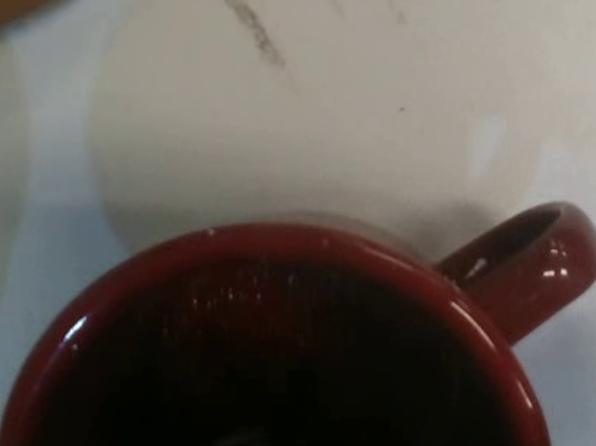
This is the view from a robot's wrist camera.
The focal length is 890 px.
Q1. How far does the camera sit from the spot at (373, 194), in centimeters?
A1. 23.2 centimeters.

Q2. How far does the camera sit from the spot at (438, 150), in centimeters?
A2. 23.0 centimeters.

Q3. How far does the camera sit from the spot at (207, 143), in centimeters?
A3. 23.4 centimeters.

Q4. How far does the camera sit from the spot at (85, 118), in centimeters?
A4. 23.6 centimeters.

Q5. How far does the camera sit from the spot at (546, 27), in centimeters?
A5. 22.5 centimeters.

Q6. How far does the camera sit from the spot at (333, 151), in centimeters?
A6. 23.2 centimeters.

